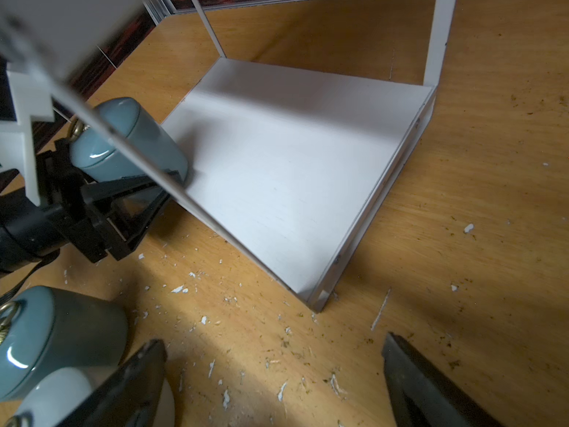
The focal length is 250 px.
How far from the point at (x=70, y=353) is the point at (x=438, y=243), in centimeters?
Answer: They're about 30 centimeters apart.
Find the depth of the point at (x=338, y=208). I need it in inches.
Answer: That's 8 inches.
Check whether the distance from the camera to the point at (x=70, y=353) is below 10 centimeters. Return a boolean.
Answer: False
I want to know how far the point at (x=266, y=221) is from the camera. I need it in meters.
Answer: Approximately 0.21 meters.
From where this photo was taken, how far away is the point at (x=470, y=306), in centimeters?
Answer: The point at (x=470, y=306) sits about 17 centimeters away.
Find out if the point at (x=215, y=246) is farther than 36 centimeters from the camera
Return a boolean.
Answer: False
